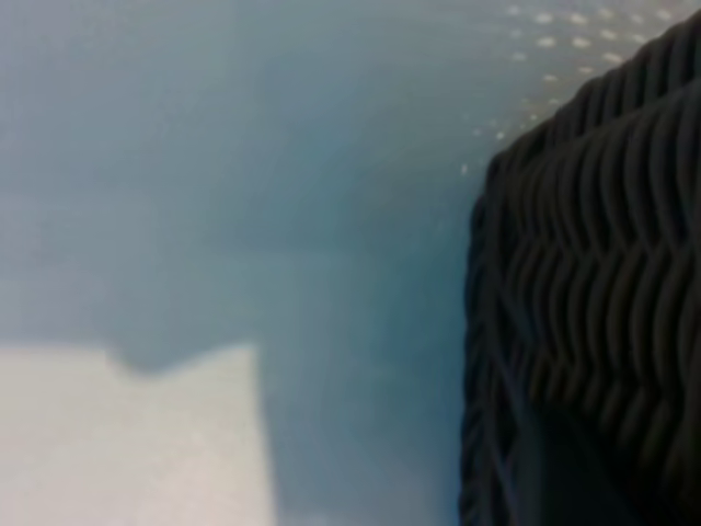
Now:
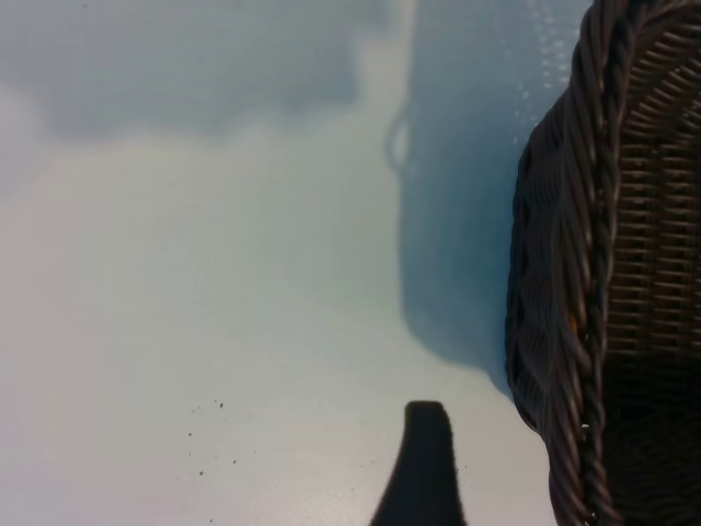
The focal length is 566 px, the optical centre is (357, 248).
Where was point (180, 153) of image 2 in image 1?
out of view
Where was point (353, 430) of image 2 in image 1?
out of view
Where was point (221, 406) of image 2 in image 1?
out of view
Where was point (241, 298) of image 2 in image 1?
out of view
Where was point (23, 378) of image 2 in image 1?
out of view
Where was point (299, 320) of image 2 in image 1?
out of view
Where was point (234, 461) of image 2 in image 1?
out of view
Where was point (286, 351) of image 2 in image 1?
out of view
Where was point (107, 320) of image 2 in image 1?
out of view
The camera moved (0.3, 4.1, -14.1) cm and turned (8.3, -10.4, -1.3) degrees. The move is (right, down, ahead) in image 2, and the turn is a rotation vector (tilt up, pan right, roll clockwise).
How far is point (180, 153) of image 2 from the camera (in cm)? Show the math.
Match in image 1: out of view, so can't triangulate
Estimated depth ~ 21.3 cm
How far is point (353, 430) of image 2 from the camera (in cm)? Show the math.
Match in image 1: out of view, so can't triangulate
Estimated depth ~ 23.0 cm
